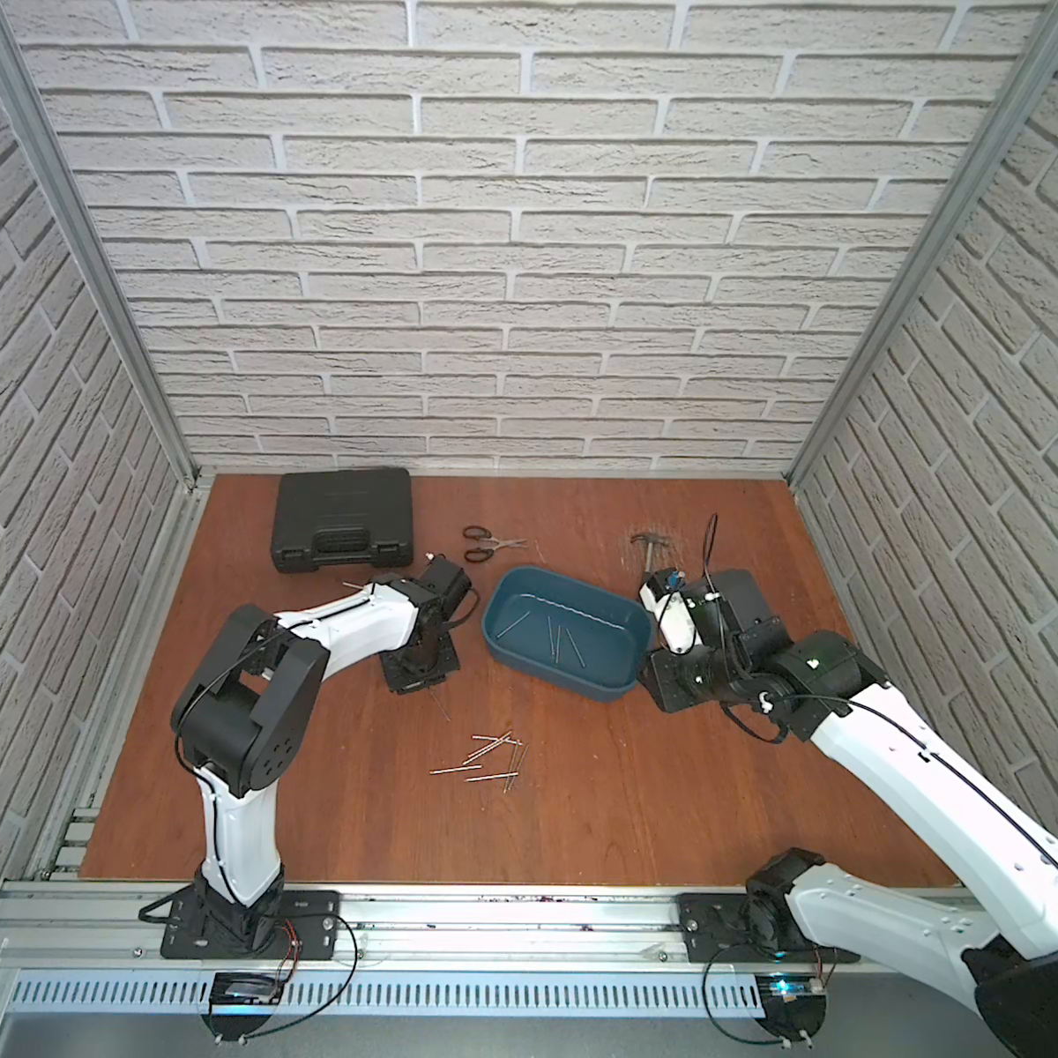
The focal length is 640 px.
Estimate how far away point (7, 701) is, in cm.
77.9
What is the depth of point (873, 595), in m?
1.05
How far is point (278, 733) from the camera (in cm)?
49.9
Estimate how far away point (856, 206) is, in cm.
88.4
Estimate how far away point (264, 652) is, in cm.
55.7
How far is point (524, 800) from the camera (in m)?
0.85
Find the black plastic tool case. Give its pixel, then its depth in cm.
(355, 515), 110.6 cm
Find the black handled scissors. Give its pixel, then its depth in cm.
(479, 532), 114.1 cm
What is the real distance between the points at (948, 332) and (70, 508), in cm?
125.7
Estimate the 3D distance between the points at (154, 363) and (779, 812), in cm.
117.0
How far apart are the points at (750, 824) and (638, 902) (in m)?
0.18
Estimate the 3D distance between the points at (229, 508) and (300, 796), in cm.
56.0
